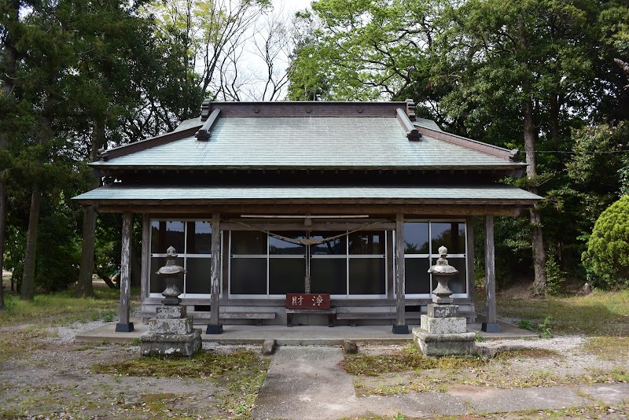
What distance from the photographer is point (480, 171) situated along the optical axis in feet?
37.1

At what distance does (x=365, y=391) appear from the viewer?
6.55 metres

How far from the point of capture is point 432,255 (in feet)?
38.1

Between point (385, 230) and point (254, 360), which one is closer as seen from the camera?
point (254, 360)

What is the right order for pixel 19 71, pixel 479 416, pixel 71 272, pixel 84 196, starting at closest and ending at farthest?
pixel 479 416 → pixel 84 196 → pixel 19 71 → pixel 71 272

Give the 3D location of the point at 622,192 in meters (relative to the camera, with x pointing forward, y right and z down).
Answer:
(18.41, 12.14, -0.70)

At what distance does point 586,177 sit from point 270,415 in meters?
18.3

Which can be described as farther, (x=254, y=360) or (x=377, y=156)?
(x=377, y=156)

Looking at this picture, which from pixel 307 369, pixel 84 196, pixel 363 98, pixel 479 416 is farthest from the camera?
pixel 363 98

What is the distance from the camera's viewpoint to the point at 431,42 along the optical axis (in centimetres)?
2650

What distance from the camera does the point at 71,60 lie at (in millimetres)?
14953

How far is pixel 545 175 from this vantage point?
19328 millimetres

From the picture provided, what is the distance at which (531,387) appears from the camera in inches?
259

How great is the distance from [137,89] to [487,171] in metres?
19.0

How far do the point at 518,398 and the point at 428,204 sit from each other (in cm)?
476

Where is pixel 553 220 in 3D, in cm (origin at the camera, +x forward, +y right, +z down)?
(2066, 1056, 47)

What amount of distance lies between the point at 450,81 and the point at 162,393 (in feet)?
67.6

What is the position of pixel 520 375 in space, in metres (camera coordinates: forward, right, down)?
(7.17, 3.16, 2.54)

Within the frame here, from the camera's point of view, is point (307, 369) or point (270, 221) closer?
point (307, 369)

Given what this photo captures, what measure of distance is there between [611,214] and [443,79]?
9.88 m

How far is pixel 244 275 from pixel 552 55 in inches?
667

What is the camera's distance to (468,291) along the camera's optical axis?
1162cm

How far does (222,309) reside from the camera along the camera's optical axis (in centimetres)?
1149
